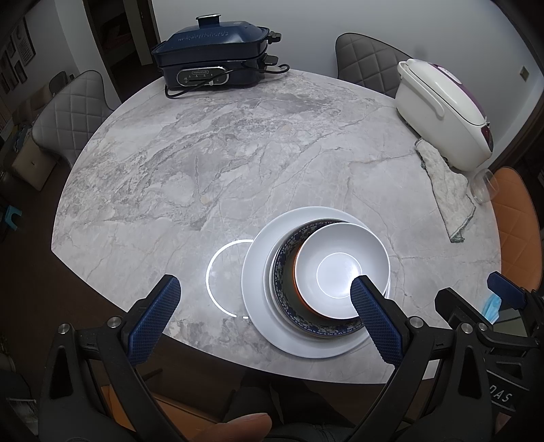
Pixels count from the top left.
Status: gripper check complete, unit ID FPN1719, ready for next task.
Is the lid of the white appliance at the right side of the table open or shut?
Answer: It is shut.
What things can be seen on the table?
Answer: The table holds a blue electric cooker, a white appliance, a cloth, a clear glass, and a stack of bowls and a plate.
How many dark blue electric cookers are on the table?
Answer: There is one dark blue electric cooker on the table.
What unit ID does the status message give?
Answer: FPN1719
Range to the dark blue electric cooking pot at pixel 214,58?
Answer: Around 424 mm.
